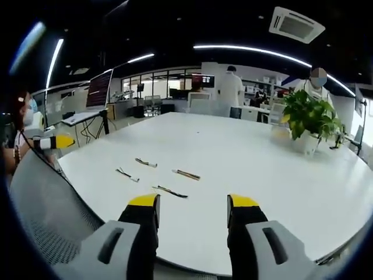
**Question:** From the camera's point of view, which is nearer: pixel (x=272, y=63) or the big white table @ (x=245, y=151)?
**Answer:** big white table @ (x=245, y=151)

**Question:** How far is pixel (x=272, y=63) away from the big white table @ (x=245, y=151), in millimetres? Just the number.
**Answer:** 6006

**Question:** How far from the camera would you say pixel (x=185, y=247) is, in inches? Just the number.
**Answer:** 6

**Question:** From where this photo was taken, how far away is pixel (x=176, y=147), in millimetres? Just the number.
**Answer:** 490

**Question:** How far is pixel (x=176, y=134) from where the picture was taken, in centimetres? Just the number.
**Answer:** 64

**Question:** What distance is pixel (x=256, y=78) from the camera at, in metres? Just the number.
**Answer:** 4.53

